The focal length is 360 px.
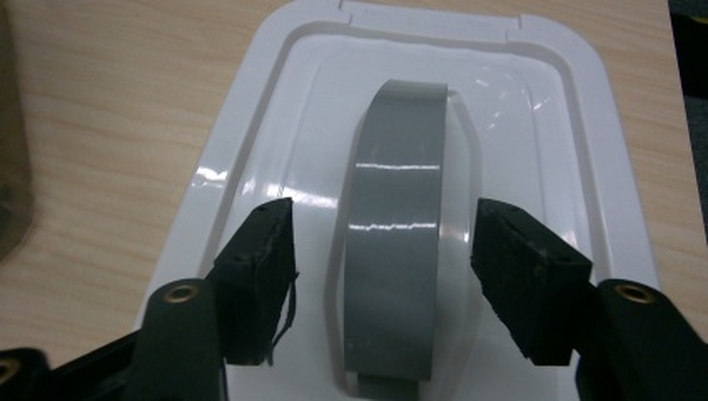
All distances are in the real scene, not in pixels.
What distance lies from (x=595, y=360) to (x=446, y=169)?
102 millimetres

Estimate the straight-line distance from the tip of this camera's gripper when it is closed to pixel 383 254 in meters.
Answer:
0.020

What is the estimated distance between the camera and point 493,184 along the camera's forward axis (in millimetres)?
153

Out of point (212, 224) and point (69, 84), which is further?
point (69, 84)

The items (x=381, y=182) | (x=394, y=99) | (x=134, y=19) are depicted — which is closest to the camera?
(x=381, y=182)

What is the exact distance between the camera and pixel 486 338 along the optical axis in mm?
125

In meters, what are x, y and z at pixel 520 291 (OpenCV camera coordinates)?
(0.035, 0.019, 0.077)

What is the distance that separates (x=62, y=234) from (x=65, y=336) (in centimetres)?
4.1

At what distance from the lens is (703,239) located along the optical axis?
142 mm

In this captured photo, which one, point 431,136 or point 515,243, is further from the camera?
point 431,136

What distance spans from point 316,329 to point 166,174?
93 millimetres

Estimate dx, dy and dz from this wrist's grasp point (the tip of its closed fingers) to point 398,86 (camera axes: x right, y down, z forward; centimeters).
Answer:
(0.6, -4.4, 0.7)

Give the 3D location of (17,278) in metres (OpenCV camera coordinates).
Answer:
(-0.126, 0.029, 0.135)

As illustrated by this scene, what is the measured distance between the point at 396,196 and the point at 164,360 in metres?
0.065

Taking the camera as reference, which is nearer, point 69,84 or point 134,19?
point 69,84

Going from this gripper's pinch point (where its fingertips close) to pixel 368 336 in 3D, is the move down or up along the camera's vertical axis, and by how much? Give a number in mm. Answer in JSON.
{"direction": "down", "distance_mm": 30}

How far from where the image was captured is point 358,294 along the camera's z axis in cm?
9.6

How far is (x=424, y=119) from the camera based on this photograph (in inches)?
4.36

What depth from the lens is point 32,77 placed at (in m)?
0.181

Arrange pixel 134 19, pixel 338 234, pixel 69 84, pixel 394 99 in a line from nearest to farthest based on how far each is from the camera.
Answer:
pixel 394 99
pixel 338 234
pixel 69 84
pixel 134 19

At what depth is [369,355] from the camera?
0.327 ft

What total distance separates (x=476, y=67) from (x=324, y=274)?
129 millimetres

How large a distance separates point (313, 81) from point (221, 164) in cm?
6.3

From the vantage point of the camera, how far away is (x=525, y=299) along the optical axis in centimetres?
7.5

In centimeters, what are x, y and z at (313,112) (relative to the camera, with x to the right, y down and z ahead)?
(-1.9, -4.1, 17.0)

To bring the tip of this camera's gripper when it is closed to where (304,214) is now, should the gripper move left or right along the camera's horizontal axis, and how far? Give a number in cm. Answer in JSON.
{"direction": "left", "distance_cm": 2.8}

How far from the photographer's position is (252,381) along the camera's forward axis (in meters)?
0.120
